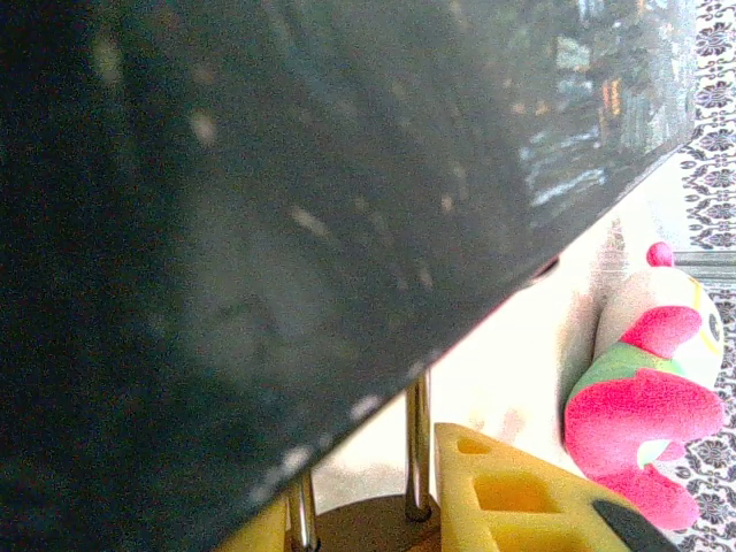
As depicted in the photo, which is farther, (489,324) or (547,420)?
(547,420)

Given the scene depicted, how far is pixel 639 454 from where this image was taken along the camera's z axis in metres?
0.279

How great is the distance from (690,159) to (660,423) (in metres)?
0.356

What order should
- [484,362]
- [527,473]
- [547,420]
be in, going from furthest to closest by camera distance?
[547,420] → [484,362] → [527,473]

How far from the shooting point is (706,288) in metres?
0.603

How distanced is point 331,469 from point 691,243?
64.1 centimetres

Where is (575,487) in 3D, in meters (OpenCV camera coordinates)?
(0.032, 0.031, 0.066)

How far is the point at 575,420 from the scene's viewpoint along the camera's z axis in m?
0.292

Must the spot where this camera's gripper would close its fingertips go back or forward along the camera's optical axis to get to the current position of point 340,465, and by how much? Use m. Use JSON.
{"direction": "forward", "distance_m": 0.053}

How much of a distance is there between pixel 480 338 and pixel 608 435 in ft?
0.427

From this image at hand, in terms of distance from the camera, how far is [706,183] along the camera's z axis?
0.498 meters

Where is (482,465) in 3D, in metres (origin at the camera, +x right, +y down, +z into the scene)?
(0.020, 0.030, 0.072)

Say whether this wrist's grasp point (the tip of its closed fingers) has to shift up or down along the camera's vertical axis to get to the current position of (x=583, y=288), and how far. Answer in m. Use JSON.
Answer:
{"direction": "up", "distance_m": 0.028}

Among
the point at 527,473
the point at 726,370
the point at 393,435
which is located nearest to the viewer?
the point at 527,473

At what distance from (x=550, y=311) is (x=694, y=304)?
0.396 feet

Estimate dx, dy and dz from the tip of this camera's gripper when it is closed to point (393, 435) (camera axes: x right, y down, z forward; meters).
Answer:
(0.012, 0.023, 0.074)

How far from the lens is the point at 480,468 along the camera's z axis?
2.82 inches

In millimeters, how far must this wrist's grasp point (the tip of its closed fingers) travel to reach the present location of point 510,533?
40

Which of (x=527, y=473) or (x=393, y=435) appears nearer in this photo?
(x=527, y=473)

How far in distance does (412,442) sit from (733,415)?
24.70 inches

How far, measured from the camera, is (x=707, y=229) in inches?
22.05

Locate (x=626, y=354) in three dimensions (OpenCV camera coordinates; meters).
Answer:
(0.178, 0.050, 0.300)

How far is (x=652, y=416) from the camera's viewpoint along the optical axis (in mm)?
254

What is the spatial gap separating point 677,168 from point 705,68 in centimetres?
12.8

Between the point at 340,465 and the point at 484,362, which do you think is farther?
the point at 484,362

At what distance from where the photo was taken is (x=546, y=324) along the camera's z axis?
0.935ft

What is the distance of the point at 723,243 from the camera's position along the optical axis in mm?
572
